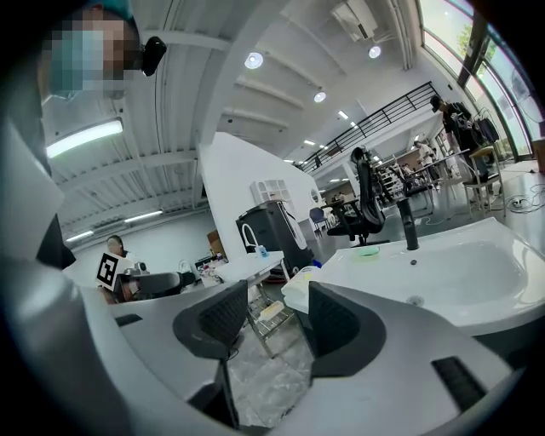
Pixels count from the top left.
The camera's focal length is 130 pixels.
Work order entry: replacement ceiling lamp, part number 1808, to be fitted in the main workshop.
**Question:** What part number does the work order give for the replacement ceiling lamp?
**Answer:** The work order gives part number 1808.

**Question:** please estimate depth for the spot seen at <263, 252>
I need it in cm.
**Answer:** about 116 cm

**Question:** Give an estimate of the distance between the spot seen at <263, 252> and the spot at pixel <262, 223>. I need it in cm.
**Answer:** about 53 cm

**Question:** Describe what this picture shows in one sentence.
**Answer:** A wide-angle view past two dark gripper fingers shows a bright, high-ceilinged workshop with a white basin, a black office chair, a small table and a few people.

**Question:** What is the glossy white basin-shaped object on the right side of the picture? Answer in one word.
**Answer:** Sink

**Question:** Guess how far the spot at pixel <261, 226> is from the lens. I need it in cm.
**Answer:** about 162 cm

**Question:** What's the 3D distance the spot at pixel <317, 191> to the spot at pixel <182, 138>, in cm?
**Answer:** about 459 cm

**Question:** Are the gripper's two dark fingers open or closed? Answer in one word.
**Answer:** Open

